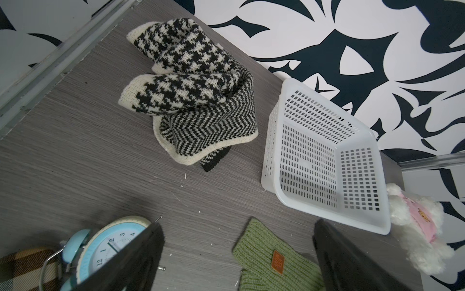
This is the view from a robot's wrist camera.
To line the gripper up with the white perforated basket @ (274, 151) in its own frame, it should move 0.07m to the right and 0.06m down.
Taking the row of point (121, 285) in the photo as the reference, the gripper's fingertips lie above it.
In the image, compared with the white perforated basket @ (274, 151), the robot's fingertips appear lower.
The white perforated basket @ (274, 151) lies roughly 0.22m from the fingertips.
